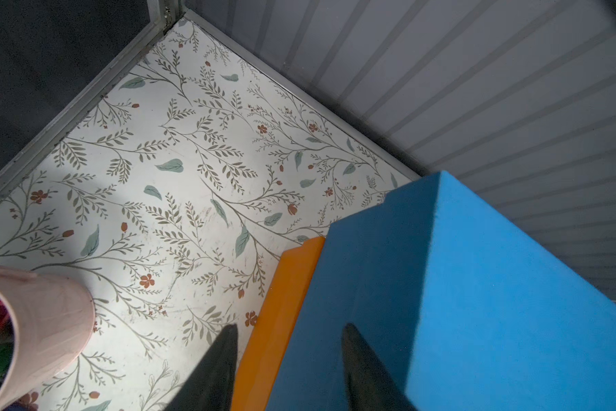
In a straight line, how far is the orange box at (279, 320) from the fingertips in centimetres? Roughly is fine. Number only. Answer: 13
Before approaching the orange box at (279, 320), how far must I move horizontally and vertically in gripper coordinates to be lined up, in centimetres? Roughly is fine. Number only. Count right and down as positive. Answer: -1, 10
